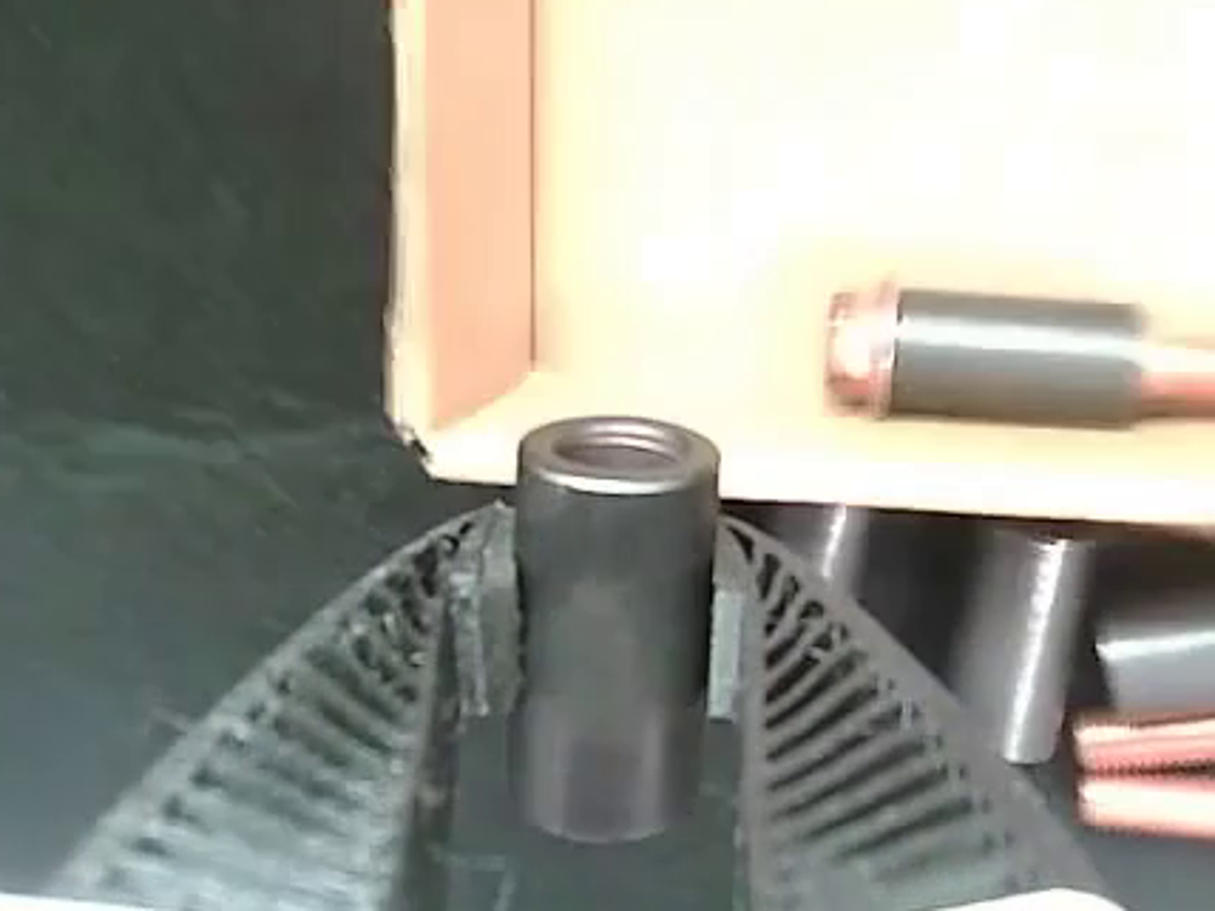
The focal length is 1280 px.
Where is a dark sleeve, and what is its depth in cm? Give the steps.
Position in the image: (614, 659)
Edges: (527, 626), (711, 633)
Size in the image = √((711 − 527)² + (633 − 626)²) = 184 px
Physical size ≈ 1.8 cm
Distance from the camera = focal length × physical size ÷ size in the image = 1280 × 1.8 ÷ 184 = 12.5 cm
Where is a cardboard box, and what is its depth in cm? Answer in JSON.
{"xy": [458, 61], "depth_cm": 19.4}
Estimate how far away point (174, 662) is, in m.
0.28
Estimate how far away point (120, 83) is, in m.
0.26
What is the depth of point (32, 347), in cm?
27.5
